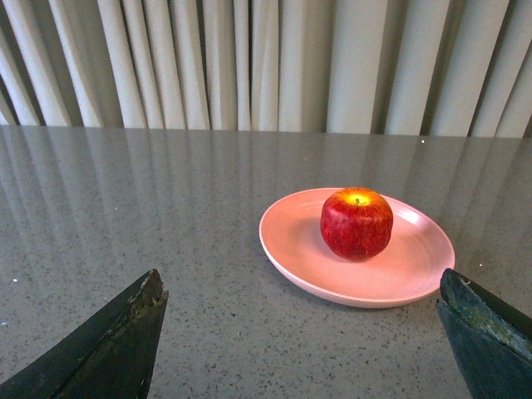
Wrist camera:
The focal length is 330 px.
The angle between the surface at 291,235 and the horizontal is 13°.
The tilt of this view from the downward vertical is 62°.
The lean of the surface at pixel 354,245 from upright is 3°.
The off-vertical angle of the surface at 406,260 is 80°.
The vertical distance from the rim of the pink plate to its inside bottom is 0.022 m.
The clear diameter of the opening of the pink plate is 0.186 m.
